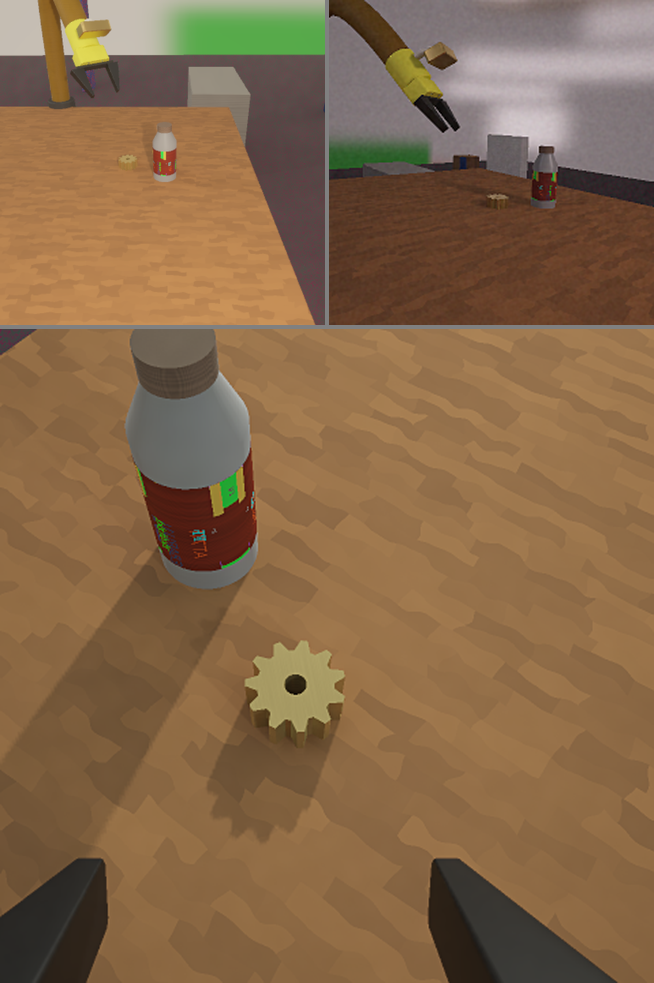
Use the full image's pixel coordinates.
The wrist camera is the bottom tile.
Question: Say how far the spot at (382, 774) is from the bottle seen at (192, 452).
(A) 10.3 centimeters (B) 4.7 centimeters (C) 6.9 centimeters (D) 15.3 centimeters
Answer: D

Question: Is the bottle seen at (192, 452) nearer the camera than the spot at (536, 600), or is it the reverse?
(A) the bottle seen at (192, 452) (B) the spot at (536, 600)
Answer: A

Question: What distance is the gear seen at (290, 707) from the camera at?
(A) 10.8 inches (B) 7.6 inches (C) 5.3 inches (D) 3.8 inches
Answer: A

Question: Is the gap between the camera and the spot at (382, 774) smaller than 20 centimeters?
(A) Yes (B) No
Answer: B

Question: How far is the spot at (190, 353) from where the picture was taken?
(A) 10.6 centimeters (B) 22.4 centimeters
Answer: B

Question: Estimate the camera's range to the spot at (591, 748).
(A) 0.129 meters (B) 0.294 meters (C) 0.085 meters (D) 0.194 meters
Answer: B

